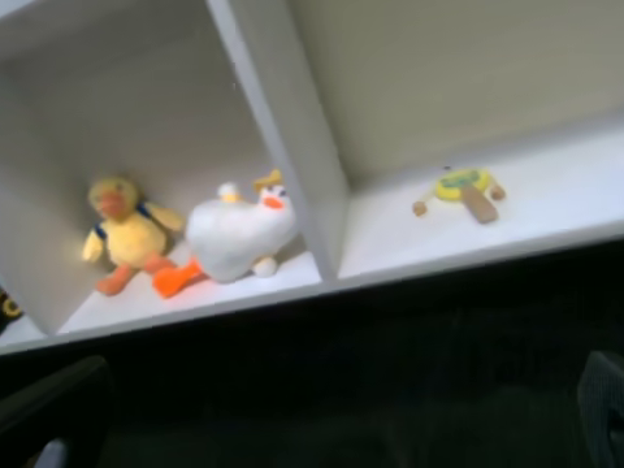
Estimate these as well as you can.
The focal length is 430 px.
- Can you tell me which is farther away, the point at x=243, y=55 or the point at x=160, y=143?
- the point at x=160, y=143
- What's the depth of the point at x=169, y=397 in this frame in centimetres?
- 43.2 cm
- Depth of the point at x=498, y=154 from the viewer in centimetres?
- 44.4 cm
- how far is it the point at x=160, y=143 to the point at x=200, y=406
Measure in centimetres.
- 28.7 cm
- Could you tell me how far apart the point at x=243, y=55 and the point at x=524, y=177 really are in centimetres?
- 26.9 cm
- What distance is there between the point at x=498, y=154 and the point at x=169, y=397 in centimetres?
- 42.3 cm
